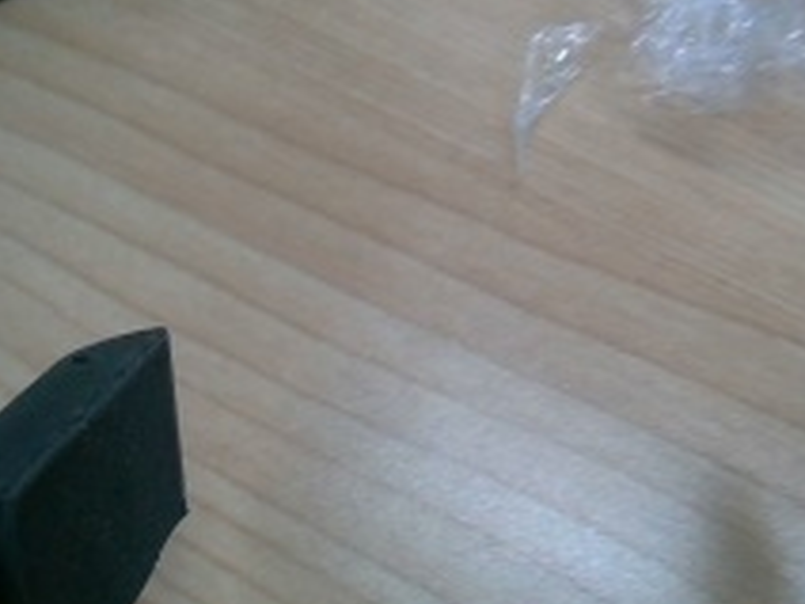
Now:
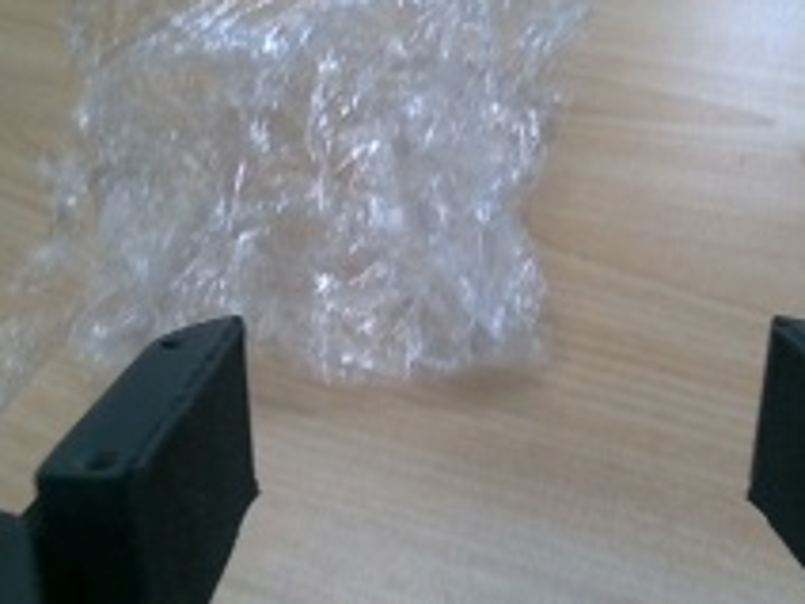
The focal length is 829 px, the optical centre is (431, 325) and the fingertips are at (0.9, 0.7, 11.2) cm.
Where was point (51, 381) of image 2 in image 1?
[585, 104]
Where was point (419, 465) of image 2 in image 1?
out of view
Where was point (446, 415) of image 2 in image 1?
out of view
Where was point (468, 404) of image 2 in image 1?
out of view
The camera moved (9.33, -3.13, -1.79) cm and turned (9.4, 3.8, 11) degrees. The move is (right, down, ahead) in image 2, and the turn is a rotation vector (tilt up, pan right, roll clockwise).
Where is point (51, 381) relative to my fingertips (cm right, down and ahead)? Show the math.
In image 1: (585, 104)
Lens distortion: small
With the camera's turn undone = (585, 104) rotated by (-9.4, -3.8, -11) degrees = (495, 226)
Disparity in x = 495 - 51 = 444 px
Pixels from centre = 495 - 431 = 64 px
Depth = (focal length × move right - pixels from centre × move ahead) / disparity = (829 × 9.33 - 64 × (-1.79)) / 444 = (7734.57 - (-114.56)) / 444 = 7849.13 / 444 = 17.7 cm
Right of the camera = (x - centre x) × depth / focal length = (51 - 431) × 17.7 / 829 = -8.1 cm
Down from the camera = (y - centre y) × depth / focal length = (381 - 325) × 17.7 / 829 = 1.2 cm
Offset = (right, down, depth) - fingertips = (-8.1, 1.2, 17.7) - (0.9, 0.7, 11.2) = (-9.0, 0.5, 6.5) cm
Between the fingers? no
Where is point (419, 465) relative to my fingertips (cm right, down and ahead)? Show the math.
In image 1: out of view, so can't triangulate
Depth ≈ 16.0 cm
Right of the camera = (x - centre x) × depth / focal length = (419 - 431) × 16.0 / 829 = -0.2 cm
Down from the camera = (y - centre y) × depth / focal length = (465 - 325) × 16.0 / 829 = 2.7 cm
Offset = (right, down, depth) - fingertips = (-0.2, 2.7, 16.0) - (0.9, 0.7, 11.2) = (-1.1, 2.0, 4.8) cm
Between the fingers? no
